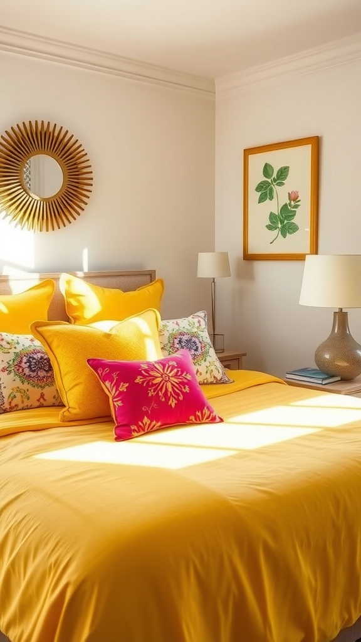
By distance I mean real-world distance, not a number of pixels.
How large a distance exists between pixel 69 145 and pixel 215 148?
3.93ft

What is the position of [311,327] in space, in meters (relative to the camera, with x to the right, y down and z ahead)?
(0.83, 0.04, 4.05)

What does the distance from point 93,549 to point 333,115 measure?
3.03 metres

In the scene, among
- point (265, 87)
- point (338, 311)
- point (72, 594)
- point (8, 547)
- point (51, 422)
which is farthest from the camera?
point (265, 87)

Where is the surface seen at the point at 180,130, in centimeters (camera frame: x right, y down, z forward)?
(0, -129, 434)

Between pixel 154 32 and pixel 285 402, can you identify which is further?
pixel 154 32

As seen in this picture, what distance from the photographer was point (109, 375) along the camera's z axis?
8.46 ft

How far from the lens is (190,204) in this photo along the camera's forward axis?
4.45 metres

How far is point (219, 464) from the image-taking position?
2.11 m

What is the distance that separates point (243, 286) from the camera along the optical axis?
4.47 m

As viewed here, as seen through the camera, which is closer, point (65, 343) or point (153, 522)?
point (153, 522)

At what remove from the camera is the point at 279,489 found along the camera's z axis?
6.27ft

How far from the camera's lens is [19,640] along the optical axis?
1682 mm

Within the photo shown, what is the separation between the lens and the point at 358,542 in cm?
196

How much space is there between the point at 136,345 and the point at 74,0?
5.51ft

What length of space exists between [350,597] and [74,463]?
0.96 m

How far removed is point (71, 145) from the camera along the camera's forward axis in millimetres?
3785

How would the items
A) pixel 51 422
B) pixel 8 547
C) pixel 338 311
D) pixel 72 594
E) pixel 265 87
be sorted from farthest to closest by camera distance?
pixel 265 87 > pixel 338 311 > pixel 51 422 > pixel 8 547 > pixel 72 594

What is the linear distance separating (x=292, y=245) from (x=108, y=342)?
5.60 ft

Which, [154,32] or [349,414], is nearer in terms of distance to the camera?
[349,414]

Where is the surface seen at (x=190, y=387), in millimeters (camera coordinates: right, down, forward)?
(40, 275, 2648)

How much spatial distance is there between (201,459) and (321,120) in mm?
2507

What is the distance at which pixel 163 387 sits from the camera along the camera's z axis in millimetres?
2572
